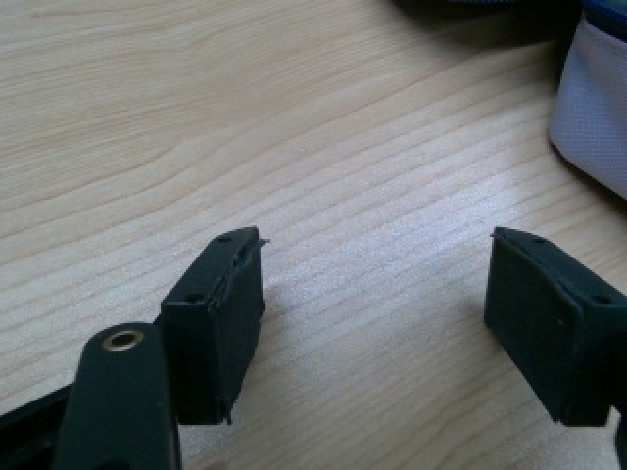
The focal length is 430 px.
Q1. Depth estimate for the spot at pixel [48, 253], please. In millimeters, please. Answer in a sentence.
A1. The spot at pixel [48, 253] is at a depth of 121 millimetres.

Q2. Estimate the camera's range to the spot at pixel [273, 89]. In millimeters, please. Answer in a sentence.
A2. Judging by eye, the spot at pixel [273, 89] is 151 millimetres from the camera.

Q3. Compute the depth of the spot at pixel [377, 187] in camera coordinates. In millimeters, please. Answer in a sentence.
A3. Along the camera's viewing axis, the spot at pixel [377, 187] is 128 millimetres out.

Q4. camera to the spot at pixel [208, 294] distance pls
In millimeters, please. Answer in a sentence.
A4. The image puts the spot at pixel [208, 294] at a depth of 69 millimetres.

Q5. the depth at the spot at pixel [367, 328], in millimeters? Answer in a sentence.
A5. In this image, the depth of the spot at pixel [367, 328] is roughly 107 millimetres.

